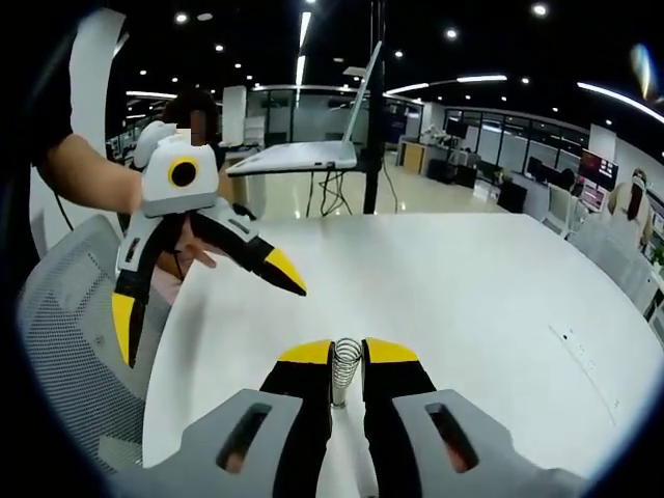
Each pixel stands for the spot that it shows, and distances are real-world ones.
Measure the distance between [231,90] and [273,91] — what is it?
109.1 cm

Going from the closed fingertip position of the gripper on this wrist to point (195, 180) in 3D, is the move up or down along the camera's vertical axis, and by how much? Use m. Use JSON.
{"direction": "up", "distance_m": 0.115}

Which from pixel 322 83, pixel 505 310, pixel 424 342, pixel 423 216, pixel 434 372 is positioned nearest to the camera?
pixel 434 372

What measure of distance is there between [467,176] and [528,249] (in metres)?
4.75

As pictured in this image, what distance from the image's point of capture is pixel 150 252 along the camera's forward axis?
13.3 cm

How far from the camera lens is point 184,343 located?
0.20 meters

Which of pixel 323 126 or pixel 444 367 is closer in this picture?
pixel 444 367

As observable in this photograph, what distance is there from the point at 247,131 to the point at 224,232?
5.77 m

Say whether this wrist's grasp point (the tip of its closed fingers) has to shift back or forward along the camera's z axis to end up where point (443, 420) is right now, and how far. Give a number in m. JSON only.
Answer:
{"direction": "back", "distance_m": 0.081}

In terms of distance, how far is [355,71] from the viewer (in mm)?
3950

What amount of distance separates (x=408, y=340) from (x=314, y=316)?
0.393 feet

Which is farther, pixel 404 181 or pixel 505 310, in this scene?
pixel 404 181

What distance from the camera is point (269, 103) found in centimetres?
454.7

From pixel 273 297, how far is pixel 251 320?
49 mm

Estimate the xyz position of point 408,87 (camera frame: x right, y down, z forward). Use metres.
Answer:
(1.769, -4.091, 4.470)

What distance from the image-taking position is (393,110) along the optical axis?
488.5 centimetres

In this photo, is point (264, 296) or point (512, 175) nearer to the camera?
point (264, 296)

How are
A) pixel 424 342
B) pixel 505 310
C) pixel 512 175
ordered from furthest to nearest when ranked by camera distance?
pixel 512 175 > pixel 505 310 > pixel 424 342

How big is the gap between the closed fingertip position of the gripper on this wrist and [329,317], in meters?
0.15

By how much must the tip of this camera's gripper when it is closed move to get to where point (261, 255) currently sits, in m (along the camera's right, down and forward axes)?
(-0.072, -0.052, 0.057)

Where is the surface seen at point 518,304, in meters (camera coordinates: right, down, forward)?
(0.312, 0.105, 0.282)

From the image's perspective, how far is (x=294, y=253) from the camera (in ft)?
1.28

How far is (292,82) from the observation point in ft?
14.16

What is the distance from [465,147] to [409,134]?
154.8cm

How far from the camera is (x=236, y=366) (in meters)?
0.19

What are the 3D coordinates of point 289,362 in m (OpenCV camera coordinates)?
(-0.021, 0.050, 0.082)

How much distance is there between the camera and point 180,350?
189mm
